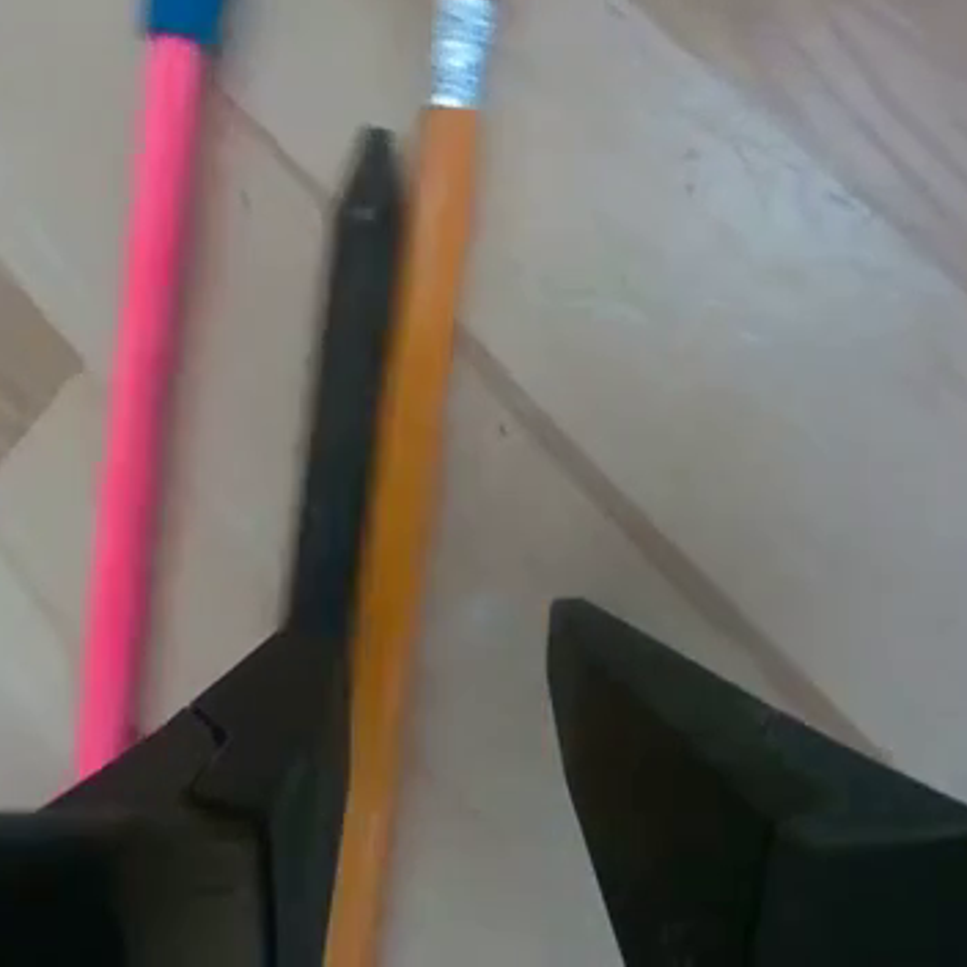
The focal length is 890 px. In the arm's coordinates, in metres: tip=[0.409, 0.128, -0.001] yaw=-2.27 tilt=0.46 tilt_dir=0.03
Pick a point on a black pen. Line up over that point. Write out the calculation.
Black pen: pixel (358, 366)
Where the gripper would land: (470, 615)
Offset right in the picture ≈ -0.015 m
Offset up in the picture ≈ 0.033 m
Picture right, in the arm's axes = (cos(yaw), sin(yaw)) = (cos(-2.27), sin(-2.27)) = (-0.644, -0.765)
Picture up, in the arm's axes = (-sin(yaw), cos(yaw)) = (0.765, -0.644)
Move = offset right · picture right + offset up · picture up = -0.015 · (-0.644, -0.765) + 0.033 · (0.765, -0.644) = (0.035, -0.010) m
New position = tip + move = (0.409, 0.128) + (0.035, -0.010) = (0.444, 0.118) m
Length of the move = √(0.035² + (-0.010)²) = 0.036 m
Lined up to begin with (within 0.02 m)? 0.036 ≥ 0.02, so no
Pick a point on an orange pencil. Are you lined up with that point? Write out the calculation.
Orange pencil: pixel (418, 446)
Where the gripper would land: (470, 615)
Offset right in the picture ≈ -0.006 m
Offset up in the picture ≈ 0.023 m
Picture right, in the arm's axes = (cos(yaw), sin(yaw)) = (cos(-2.27), sin(-2.27)) = (-0.644, -0.765)
Picture up, in the arm's axes = (-sin(yaw), cos(yaw)) = (0.765, -0.644)
Move = offset right · picture right + offset up · picture up = -0.006 · (-0.644, -0.765) + 0.023 · (0.765, -0.644) = (0.021, -0.010) m
New position = tip + move = (0.409, 0.128) + (0.021, -0.010) = (0.430, 0.118) m
Length of the move = √(0.021² + (-0.010)²) = 0.023 m
Lined up (within 0.02 m)? 0.023 ≥ 0.02, so no
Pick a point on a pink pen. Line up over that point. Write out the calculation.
Pink pen: pixel (141, 391)
Where the gripper would land: (470, 615)
Offset right in the picture ≈ -0.048 m
Offset up in the picture ≈ 0.030 m
Picture right, in the arm's axes = (cos(yaw), sin(yaw)) = (cos(-2.27), sin(-2.27)) = (-0.644, -0.765)
Picture up, in the arm's axes = (-sin(yaw), cos(yaw)) = (0.765, -0.644)
Move = offset right · picture right + offset up · picture up = -0.048 · (-0.644, -0.765) + 0.030 · (0.765, -0.644) = (0.054, 0.017) m
New position = tip + move = (0.409, 0.128) + (0.054, 0.017) = (0.463, 0.145) m
Length of the move = √(0.054² + 0.017²) = 0.057 m
Lined up to begin with (within 0.02 m)? 0.057 ≥ 0.02, so no
